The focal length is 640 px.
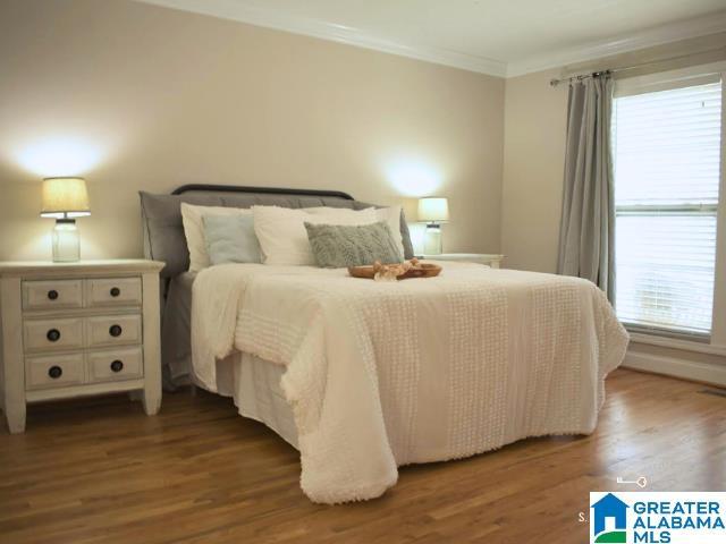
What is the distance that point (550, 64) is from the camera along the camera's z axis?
5113 mm

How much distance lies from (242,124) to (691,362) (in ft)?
11.0

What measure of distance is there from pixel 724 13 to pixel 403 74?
2163 millimetres

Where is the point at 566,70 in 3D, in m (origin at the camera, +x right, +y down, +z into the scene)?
(1.59, -1.57, 4.98)

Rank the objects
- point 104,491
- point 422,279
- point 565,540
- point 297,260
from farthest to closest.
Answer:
1. point 297,260
2. point 422,279
3. point 104,491
4. point 565,540

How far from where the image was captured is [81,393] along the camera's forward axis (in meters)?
3.10

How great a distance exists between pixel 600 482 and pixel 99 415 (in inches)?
95.2

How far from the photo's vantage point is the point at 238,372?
121 inches

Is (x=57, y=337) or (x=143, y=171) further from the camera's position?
(x=143, y=171)

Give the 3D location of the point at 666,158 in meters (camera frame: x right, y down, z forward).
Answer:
(2.08, -0.78, 4.37)

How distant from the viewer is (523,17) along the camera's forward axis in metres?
4.22

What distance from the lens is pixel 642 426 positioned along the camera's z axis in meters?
3.12

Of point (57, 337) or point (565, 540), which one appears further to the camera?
point (57, 337)

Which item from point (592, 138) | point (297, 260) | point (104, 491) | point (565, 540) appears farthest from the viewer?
point (592, 138)

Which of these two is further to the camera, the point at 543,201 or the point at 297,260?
the point at 543,201

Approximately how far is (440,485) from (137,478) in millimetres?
1148

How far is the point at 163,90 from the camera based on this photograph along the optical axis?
3.82 metres

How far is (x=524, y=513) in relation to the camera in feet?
7.04

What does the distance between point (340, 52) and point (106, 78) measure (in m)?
1.67

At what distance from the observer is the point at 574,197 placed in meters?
4.77

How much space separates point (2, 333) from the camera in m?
2.90

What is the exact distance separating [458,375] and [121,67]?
8.64 ft

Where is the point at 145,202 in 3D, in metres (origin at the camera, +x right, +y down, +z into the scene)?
(-1.24, -0.40, 3.65)
